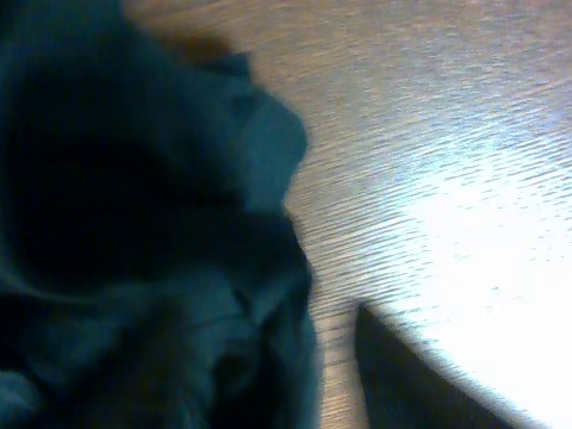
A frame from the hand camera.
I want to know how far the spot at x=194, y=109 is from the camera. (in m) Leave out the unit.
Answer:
0.136
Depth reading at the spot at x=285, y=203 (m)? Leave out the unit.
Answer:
0.159
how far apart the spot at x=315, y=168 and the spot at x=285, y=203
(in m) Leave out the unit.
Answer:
0.018
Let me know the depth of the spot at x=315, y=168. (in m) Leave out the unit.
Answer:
0.155
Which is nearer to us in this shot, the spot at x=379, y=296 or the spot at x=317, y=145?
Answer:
spot at x=317, y=145
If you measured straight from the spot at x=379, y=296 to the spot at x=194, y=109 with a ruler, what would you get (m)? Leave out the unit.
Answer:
0.114
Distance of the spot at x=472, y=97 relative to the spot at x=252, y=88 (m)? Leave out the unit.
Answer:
0.085
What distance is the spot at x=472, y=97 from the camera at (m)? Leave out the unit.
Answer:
0.151
